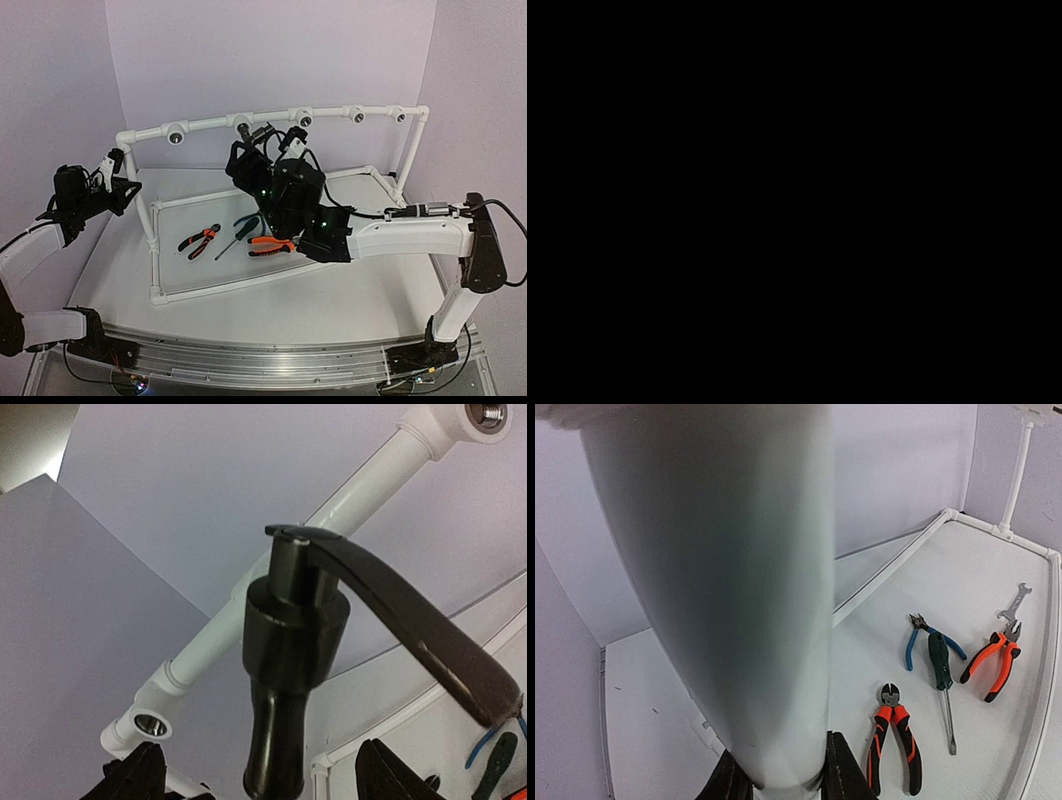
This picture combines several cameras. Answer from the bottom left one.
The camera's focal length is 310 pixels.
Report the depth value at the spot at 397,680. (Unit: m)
0.572
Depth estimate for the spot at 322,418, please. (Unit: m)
0.443
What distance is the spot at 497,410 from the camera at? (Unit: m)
0.102
